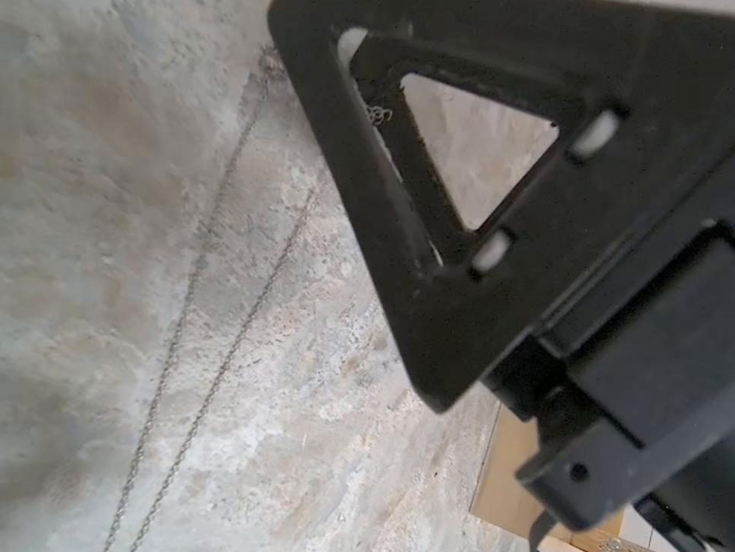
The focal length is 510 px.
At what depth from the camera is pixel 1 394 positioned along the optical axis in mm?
87

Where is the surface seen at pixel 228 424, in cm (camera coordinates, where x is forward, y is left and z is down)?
(13.0, 3.7, 3.7)

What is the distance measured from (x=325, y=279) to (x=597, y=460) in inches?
3.78

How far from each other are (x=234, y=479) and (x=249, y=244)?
60 millimetres

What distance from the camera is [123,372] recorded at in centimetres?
10.5

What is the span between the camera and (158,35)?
0.346 feet

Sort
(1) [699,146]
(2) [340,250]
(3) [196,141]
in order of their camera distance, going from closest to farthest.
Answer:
1. (1) [699,146]
2. (3) [196,141]
3. (2) [340,250]

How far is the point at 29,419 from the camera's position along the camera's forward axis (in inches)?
3.58

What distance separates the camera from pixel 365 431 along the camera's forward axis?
182mm

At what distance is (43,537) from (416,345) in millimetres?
82

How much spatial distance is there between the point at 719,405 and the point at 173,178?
0.347 feet

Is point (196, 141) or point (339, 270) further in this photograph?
point (339, 270)

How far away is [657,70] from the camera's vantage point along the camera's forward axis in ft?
0.234

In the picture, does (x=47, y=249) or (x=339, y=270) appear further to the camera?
(x=339, y=270)

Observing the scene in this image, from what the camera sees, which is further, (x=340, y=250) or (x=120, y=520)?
(x=340, y=250)

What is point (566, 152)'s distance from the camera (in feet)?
0.255

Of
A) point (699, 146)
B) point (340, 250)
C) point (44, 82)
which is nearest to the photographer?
point (699, 146)

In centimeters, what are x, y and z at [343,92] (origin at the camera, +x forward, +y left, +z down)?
(9.3, 0.5, -3.0)

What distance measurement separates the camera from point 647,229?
7.1cm

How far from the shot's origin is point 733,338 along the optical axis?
7.1cm

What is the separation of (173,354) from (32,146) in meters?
0.049

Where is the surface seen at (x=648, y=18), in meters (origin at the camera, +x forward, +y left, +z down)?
(0.073, -0.037, -0.031)

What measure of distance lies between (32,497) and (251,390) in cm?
5.6
